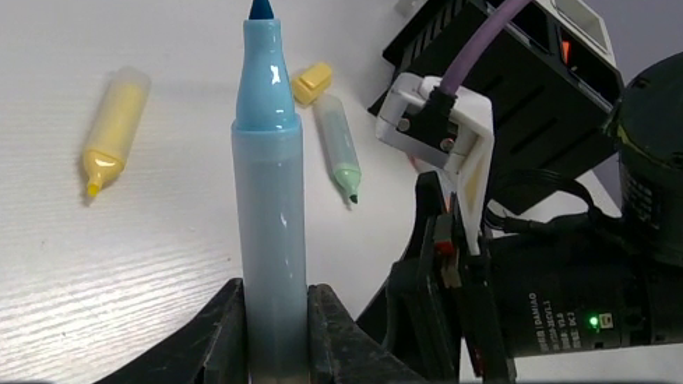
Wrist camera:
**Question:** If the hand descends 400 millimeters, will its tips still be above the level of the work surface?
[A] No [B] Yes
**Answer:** A

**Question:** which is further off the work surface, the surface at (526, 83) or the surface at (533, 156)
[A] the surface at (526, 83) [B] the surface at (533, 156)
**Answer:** A

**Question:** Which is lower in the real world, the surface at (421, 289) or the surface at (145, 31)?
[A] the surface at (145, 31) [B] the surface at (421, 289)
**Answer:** A

